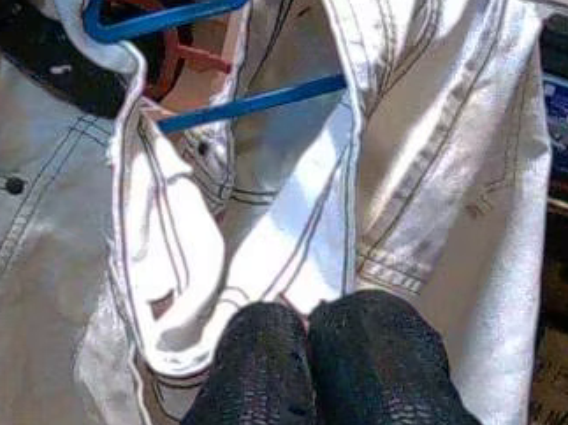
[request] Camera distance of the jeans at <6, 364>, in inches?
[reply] 17.2
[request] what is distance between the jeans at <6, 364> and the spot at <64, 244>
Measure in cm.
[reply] 9.2
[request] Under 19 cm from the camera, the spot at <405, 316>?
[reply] Yes.
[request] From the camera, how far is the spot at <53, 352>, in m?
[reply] 0.458
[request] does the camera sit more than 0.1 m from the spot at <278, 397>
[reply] No.
